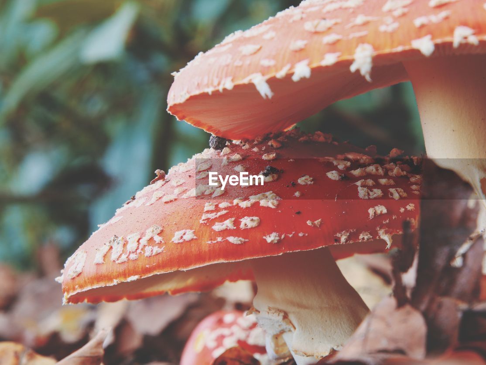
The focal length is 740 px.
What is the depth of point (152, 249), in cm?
22.7
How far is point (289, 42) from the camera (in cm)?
20.7
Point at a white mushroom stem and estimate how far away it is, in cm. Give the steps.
Pixel: (306, 303)
Opposite edges: (264, 258), (343, 343)
Size in pixels = sqrt((343 - 264)**2 + (343 - 258)**2) = 116 px
Physical size ~ 4.1 cm
Depth = focal length * physical size / size in pixels = 740 * 4.1 / 116 = 26.2 cm
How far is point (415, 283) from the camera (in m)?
0.20
